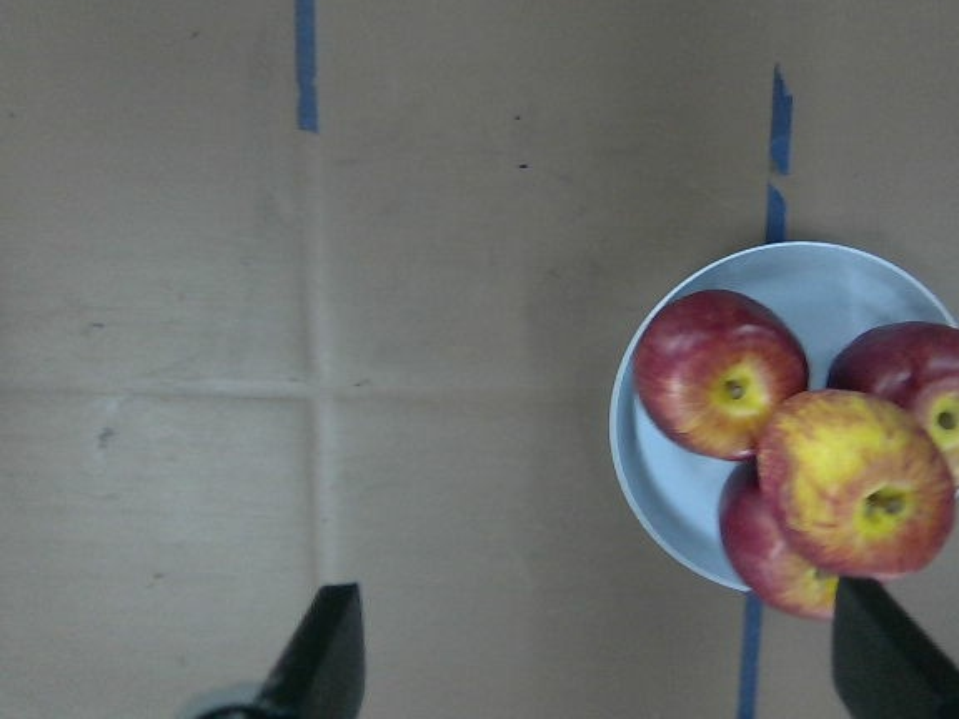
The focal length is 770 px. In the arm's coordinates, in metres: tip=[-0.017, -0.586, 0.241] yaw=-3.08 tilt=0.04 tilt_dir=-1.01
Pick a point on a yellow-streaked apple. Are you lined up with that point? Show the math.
Yellow-streaked apple: at (716, 360)
Going straight down, the gripper lands at: (570, 394)
Offset right in the picture ≈ 0.061 m
Offset up in the picture ≈ 0.026 m
Picture right, in the arm's axes = (cos(yaw), sin(yaw)) = (cos(-3.08), sin(-3.08)) = (-0.998, -0.062)
Picture up, in the arm's axes = (-sin(yaw), cos(yaw)) = (0.062, -0.998)
Move = offset right × picture right + offset up × picture up = 0.061 × (-0.998, -0.062) + 0.026 × (0.062, -0.998) = (-0.059, -0.030) m
New position = tip + move = (-0.017, -0.586) + (-0.059, -0.030) = (-0.076, -0.616) m
Length of the move = √((-0.059)² + (-0.030)²) = 0.066 m
Lined up (within 0.02 m)? 0.066 ≥ 0.02, so no
